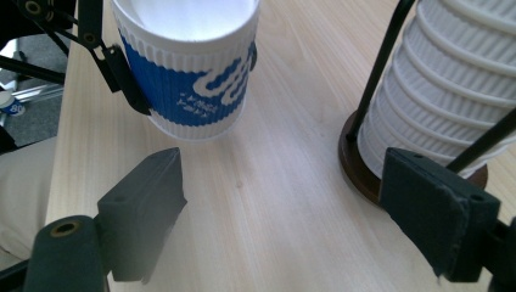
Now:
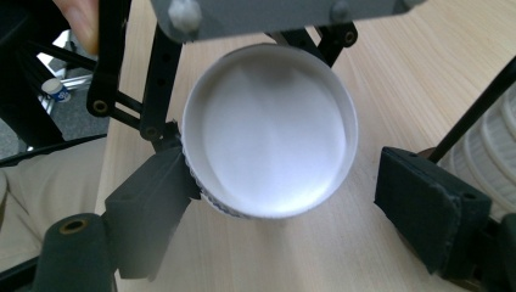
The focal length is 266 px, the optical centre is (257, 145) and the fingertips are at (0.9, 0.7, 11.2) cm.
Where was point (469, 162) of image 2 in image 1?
[391, 101]
